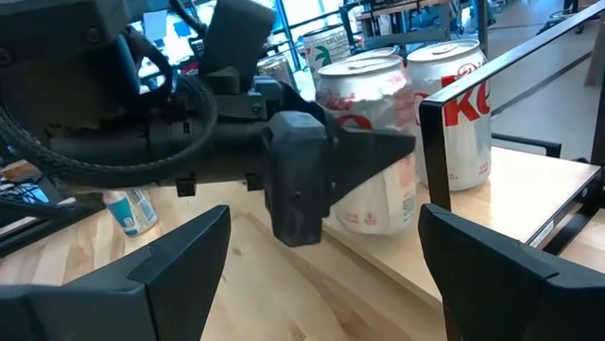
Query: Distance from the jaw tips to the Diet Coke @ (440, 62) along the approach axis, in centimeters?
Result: approximately 14.6 cm
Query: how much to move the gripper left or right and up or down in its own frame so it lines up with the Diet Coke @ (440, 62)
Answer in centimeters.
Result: right 9.1 cm, up 4.8 cm
